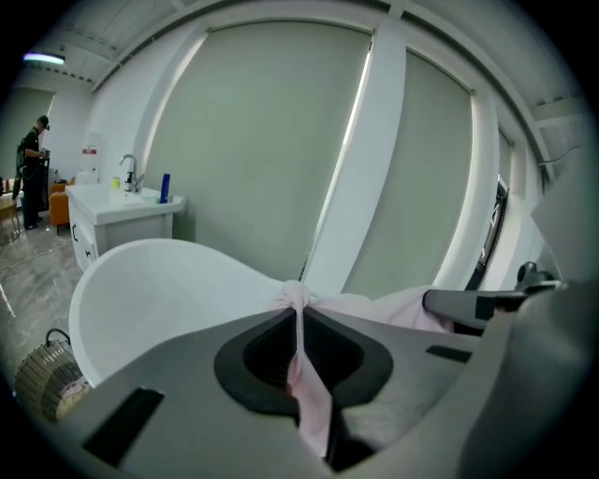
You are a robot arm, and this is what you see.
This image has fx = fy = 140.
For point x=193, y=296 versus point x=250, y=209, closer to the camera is point x=193, y=296.
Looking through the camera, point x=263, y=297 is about 69.4 cm away.
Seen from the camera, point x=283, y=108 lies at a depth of 66.6 cm.
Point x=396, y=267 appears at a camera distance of 81.9 cm.
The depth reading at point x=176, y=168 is 80.1 cm.
